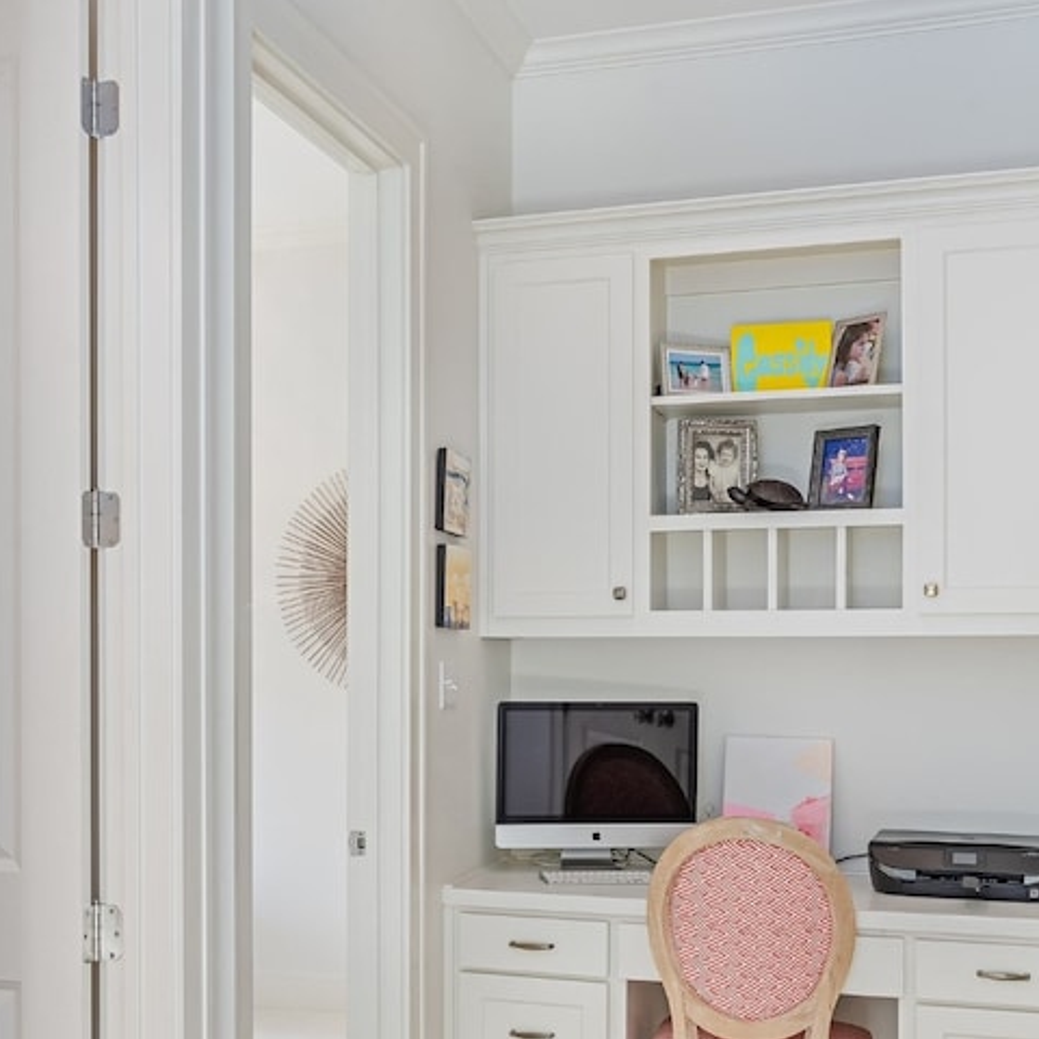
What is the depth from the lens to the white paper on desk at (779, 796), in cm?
397.3
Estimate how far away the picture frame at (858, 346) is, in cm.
374.4
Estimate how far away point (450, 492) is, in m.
3.633
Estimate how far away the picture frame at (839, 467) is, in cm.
375.8
